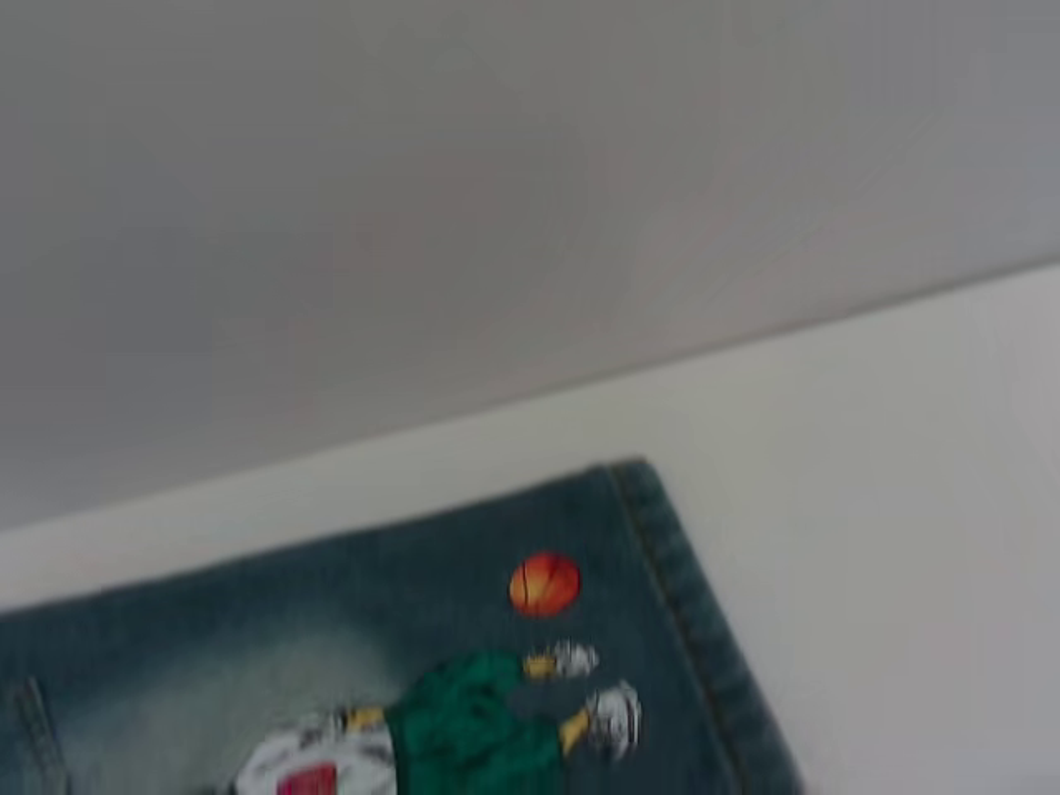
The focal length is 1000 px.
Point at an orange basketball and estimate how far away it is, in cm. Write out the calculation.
Location: (547, 583)
Edges: (510, 585), (578, 585)
Apparent span = 578 - 510 = 68 px
Physical span: about 2.7 cm
Depth = focal length * physical span / apparent span = 1000 * 2.7 / 68 = 39.7 cm
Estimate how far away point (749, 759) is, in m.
0.312
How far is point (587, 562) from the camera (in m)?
0.388
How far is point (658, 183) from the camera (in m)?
0.406
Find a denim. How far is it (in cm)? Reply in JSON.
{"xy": [141, 688], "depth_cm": 39.7}
